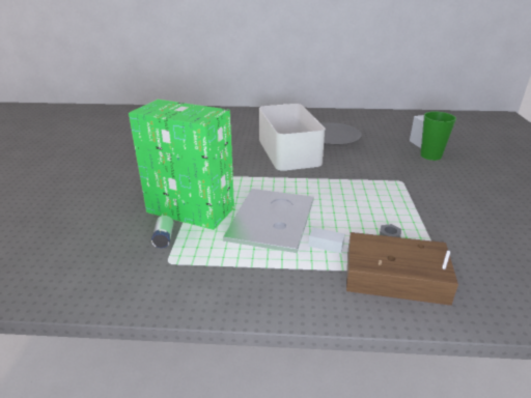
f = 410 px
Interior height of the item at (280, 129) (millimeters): 95
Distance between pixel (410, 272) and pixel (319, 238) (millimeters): 172
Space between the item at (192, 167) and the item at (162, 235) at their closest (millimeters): 26
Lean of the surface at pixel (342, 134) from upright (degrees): 89
